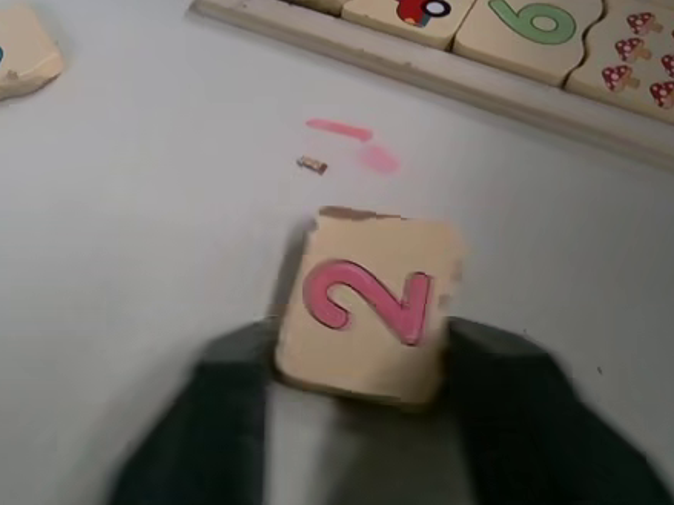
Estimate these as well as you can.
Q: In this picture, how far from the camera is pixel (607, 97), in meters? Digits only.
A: 0.139
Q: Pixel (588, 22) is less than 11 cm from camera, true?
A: nope
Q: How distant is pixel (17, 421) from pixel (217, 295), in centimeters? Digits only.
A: 3.9
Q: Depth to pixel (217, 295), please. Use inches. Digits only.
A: 4.3
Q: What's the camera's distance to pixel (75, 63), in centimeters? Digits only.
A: 14.1
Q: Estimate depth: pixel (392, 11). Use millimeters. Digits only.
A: 149
